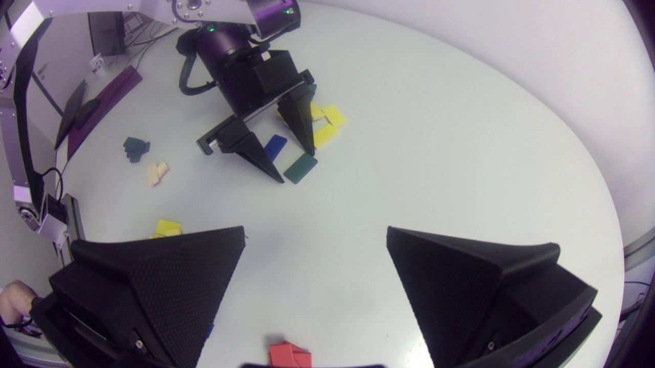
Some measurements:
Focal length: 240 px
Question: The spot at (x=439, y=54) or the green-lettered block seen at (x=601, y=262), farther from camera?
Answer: Not visible.

